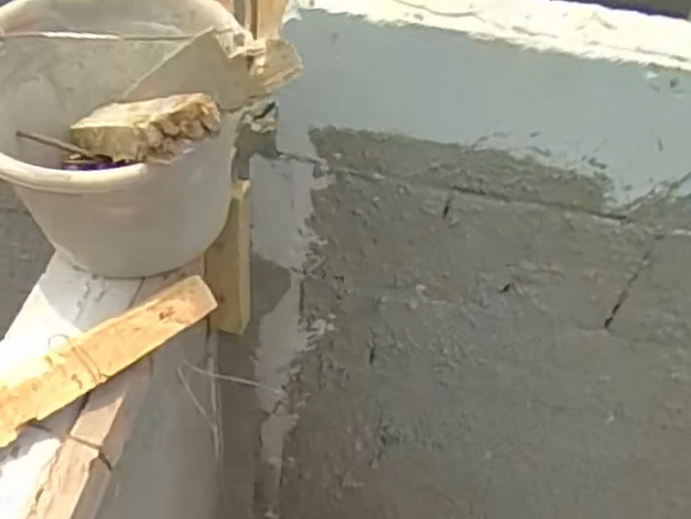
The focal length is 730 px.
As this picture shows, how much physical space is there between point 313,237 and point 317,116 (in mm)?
176

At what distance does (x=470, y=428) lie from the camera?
4.000 feet

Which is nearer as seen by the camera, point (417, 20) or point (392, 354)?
point (417, 20)

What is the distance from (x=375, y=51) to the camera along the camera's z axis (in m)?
0.76

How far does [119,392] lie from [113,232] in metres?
0.14

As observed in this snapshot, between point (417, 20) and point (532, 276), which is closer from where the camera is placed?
point (417, 20)

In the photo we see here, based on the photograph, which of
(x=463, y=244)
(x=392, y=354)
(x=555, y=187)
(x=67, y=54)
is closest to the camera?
(x=67, y=54)

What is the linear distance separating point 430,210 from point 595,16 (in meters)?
0.28

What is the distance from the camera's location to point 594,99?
0.75m

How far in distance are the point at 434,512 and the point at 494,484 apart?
0.602 feet

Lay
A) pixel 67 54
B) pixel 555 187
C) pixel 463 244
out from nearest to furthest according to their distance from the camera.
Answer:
pixel 67 54
pixel 555 187
pixel 463 244

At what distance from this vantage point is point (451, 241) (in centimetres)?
91.9

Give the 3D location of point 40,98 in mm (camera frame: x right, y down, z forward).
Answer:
(-307, -162, 731)

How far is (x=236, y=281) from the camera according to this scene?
1.03 metres

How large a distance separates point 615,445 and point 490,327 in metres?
0.35

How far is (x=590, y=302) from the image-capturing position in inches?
37.82

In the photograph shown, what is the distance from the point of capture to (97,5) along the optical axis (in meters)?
0.73

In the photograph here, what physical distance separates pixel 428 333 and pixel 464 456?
344 mm

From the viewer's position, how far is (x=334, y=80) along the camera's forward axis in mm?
813

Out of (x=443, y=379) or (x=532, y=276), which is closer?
(x=532, y=276)

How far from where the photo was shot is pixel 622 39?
746 millimetres

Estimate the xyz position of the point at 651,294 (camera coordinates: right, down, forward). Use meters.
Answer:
(0.389, 0.045, 0.929)

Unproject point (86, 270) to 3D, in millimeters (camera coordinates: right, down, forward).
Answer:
(-257, 11, 721)
